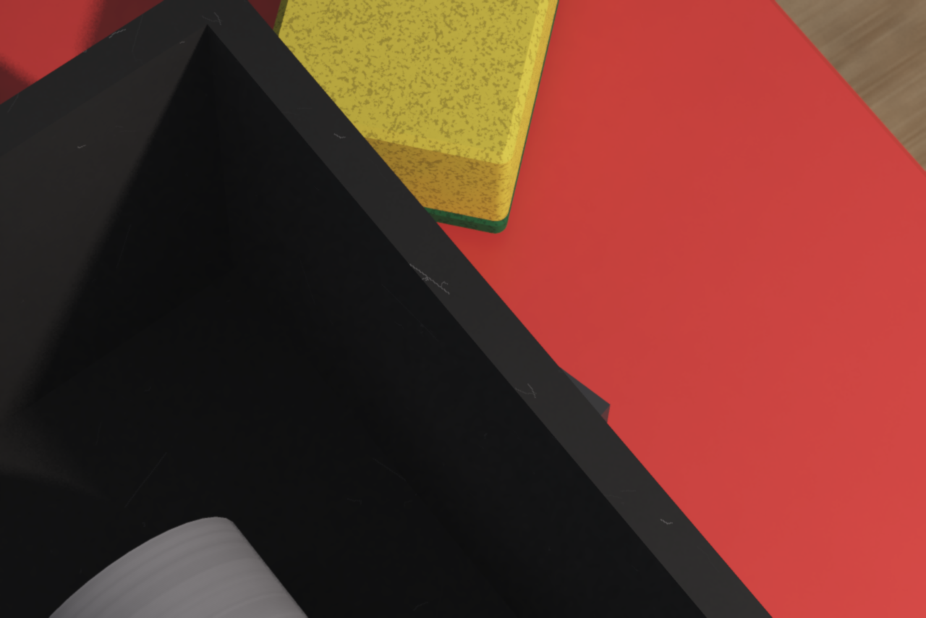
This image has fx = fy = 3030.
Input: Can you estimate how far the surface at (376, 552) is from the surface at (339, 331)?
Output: 5.6 cm.
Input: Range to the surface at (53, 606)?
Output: 69.1 cm.
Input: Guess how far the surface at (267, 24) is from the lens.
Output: 62.2 cm.
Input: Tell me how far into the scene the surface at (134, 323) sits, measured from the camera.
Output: 71.4 cm.
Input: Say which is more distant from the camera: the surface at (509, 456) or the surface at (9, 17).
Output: The surface at (9, 17).
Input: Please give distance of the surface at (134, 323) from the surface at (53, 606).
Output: 7.0 cm.
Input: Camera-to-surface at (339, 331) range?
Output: 67.7 cm.
